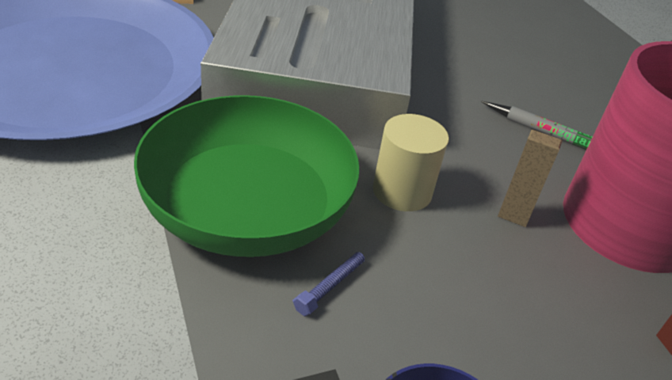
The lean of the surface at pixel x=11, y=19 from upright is 65°.
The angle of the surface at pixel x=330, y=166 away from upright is 43°.
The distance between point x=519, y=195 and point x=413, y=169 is 6 cm.
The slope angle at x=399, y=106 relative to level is 90°.
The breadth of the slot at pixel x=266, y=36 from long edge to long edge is 1 cm.
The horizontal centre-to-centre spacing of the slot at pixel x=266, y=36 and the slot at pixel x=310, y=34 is 3 cm.
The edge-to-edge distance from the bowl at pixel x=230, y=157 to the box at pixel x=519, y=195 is 8 cm.
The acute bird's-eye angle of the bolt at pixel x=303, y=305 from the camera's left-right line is 50°.
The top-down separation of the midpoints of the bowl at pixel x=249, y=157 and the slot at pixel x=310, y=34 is 12 cm.
